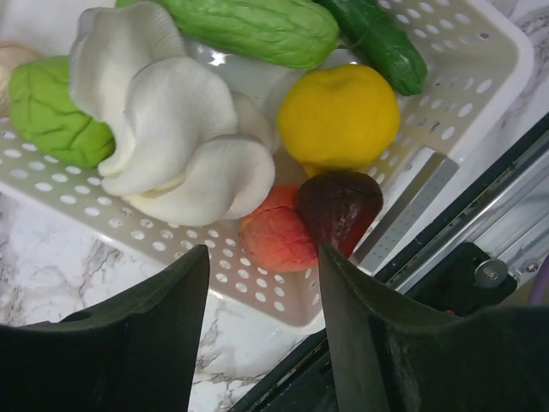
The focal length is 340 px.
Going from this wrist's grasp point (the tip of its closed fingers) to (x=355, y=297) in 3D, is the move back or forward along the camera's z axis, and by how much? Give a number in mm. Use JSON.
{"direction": "back", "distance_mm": 63}

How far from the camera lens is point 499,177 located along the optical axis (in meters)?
0.277

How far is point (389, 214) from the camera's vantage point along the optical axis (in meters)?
0.203

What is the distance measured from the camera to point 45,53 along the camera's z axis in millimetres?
227

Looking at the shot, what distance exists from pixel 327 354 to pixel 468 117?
0.818 ft

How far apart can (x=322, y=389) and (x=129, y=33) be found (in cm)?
34.8

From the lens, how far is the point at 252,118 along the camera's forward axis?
0.212 meters

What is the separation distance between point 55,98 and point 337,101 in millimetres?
157

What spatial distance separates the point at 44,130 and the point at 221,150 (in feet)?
0.334

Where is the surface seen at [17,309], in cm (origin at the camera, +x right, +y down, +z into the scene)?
(-24.2, 9.5, 31.1)

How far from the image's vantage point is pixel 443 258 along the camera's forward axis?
11.86 inches

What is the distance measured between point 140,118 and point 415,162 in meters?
0.161

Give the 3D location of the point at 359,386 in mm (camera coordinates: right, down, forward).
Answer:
(19, 41, 77)

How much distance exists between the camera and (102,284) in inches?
11.93

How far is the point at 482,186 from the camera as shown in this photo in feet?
0.919

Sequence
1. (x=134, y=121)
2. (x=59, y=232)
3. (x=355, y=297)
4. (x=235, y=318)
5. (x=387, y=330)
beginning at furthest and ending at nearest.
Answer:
(x=235, y=318), (x=59, y=232), (x=134, y=121), (x=355, y=297), (x=387, y=330)

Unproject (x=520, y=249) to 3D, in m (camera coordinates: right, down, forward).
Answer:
(0.219, 0.037, 0.299)

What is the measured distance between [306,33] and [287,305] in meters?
0.171

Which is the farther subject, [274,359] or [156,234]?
[274,359]

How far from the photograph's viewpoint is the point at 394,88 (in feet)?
0.735

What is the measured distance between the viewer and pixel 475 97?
7.18 inches

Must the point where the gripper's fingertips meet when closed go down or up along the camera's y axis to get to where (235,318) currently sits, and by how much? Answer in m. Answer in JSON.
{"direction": "down", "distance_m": 0.086}

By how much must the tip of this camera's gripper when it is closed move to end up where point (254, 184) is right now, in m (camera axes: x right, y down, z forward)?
(-0.008, -0.034, 0.060)

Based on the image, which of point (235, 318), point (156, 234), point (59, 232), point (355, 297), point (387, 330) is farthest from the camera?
point (235, 318)

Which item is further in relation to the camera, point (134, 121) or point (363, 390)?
point (134, 121)

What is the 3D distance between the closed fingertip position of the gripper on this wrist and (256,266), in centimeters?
9.7
